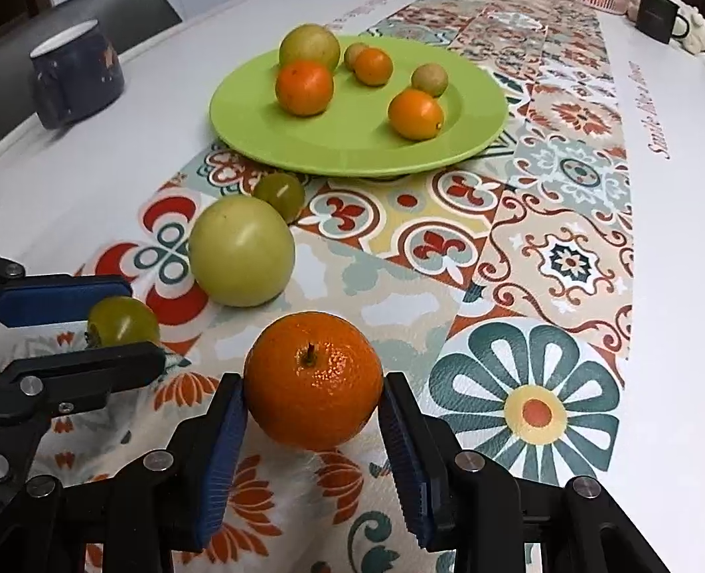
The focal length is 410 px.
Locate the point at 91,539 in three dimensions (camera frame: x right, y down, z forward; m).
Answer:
(-0.050, 0.051, 0.057)

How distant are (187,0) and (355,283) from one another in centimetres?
118.6

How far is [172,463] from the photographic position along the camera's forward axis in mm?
73

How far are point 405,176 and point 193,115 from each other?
18.4cm

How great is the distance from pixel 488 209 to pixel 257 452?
0.174 m

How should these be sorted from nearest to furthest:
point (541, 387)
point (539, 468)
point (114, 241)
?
point (539, 468)
point (541, 387)
point (114, 241)

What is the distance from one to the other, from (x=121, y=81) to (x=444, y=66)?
0.310m

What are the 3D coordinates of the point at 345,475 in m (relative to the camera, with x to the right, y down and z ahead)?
(-0.001, 0.070, 0.141)

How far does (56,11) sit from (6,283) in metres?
0.531

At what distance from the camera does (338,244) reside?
8.16 inches

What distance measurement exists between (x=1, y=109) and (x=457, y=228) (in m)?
0.521

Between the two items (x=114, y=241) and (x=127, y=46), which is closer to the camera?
(x=114, y=241)

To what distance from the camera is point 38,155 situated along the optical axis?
0.283m

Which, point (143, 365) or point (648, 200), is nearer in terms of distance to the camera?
point (143, 365)

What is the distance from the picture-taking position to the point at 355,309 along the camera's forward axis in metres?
0.184

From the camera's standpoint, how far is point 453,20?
434 mm

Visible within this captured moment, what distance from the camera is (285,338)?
106mm

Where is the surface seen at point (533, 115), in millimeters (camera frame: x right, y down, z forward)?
(149, -135, 287)

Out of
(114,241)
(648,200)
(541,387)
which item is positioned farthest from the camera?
(648,200)

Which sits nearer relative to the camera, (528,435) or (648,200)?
(528,435)

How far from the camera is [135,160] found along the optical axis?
0.854ft

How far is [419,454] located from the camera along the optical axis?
0.082 metres

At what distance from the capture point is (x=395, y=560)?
12.2 cm
